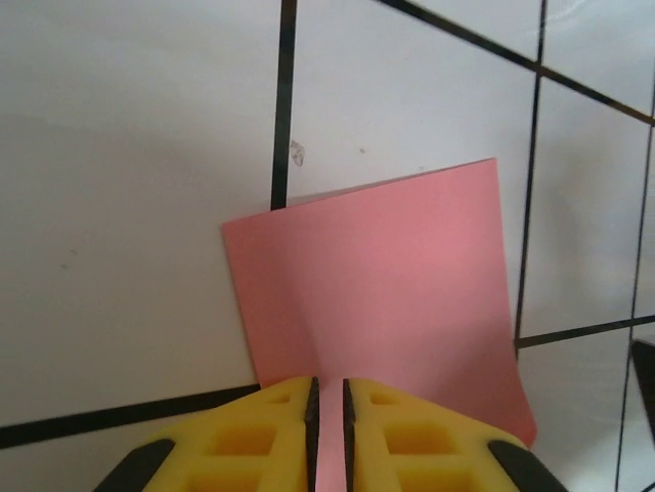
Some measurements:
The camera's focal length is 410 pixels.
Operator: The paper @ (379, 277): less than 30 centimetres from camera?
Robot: yes
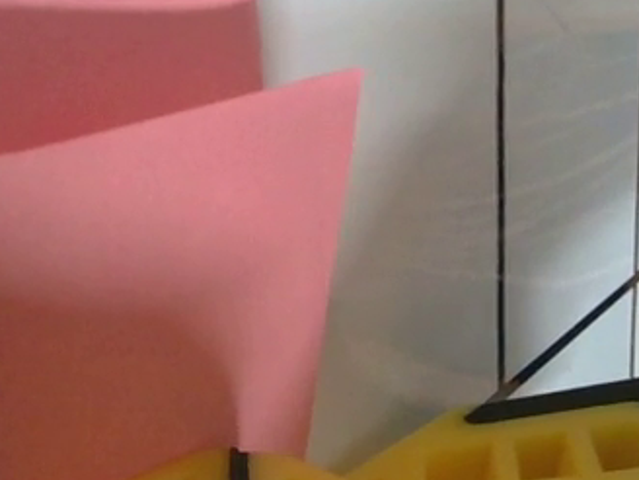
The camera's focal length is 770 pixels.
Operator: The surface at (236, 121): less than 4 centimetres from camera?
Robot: no
